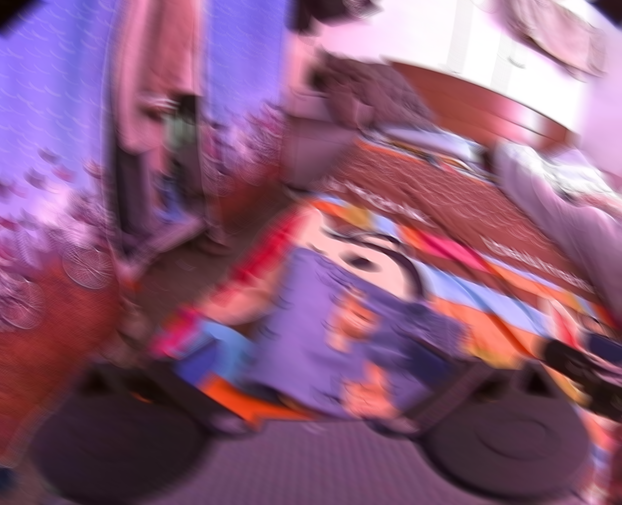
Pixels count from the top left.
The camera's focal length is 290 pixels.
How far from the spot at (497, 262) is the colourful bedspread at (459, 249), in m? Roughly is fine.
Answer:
0.1
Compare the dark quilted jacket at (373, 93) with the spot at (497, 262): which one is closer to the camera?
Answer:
spot at (497, 262)
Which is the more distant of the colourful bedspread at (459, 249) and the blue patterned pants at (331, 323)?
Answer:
colourful bedspread
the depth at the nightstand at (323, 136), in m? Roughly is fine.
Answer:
1.5
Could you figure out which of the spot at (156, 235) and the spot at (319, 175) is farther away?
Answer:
spot at (319, 175)
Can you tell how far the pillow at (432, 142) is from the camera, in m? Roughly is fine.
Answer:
1.4
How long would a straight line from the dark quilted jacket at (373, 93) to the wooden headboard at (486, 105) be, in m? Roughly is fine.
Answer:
0.8
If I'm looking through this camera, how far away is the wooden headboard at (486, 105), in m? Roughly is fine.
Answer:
1.4
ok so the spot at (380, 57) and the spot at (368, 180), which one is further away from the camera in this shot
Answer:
spot at (380, 57)
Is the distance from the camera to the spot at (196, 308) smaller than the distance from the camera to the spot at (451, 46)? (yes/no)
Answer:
yes
